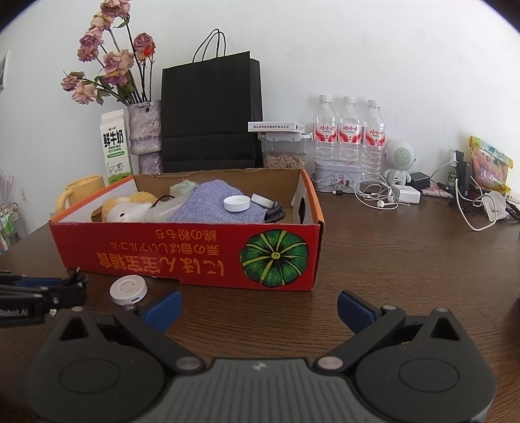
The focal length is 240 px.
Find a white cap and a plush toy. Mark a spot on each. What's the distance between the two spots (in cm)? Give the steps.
White cap: at (235, 203), depth ≈ 26.2 cm
Plush toy: at (132, 207), depth ≈ 28.5 cm
Gap in the image plane ≈ 14.1 cm
Depth gap = 28.5 - 26.2 = 2.3 cm
Total distance = √(gap in the image plane² + depth gap²) = √(14.1² + 2.3²) = 14.3 cm
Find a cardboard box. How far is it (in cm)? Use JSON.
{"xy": [262, 256], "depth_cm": 20.6}
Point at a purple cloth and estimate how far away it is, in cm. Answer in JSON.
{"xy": [204, 204], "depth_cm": 25.1}
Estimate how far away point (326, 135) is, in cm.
53.4
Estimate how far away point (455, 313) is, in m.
0.17
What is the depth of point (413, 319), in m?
0.08
